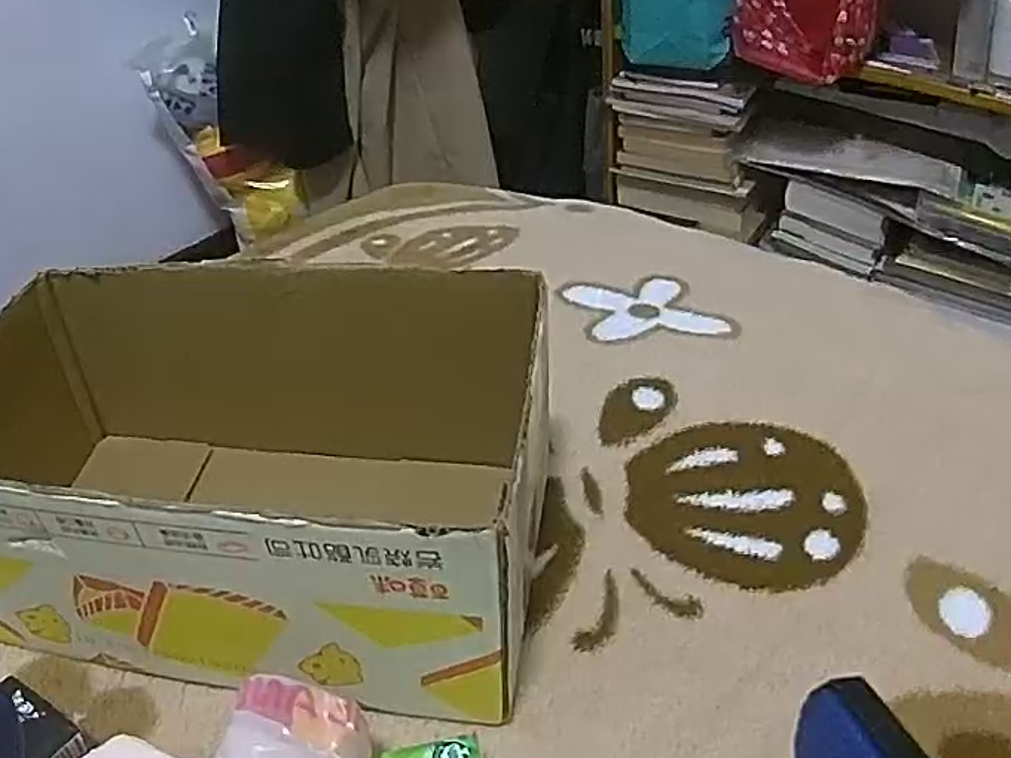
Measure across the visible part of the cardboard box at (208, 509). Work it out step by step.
True size: about 18.2 cm
Opposite edges: (185, 678), (244, 262)
Apparent size = sqrt((244 - 185)^2 + (678 - 262)^2) = 420 px
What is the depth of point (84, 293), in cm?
42.3
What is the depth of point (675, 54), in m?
1.115
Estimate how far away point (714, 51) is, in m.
1.082
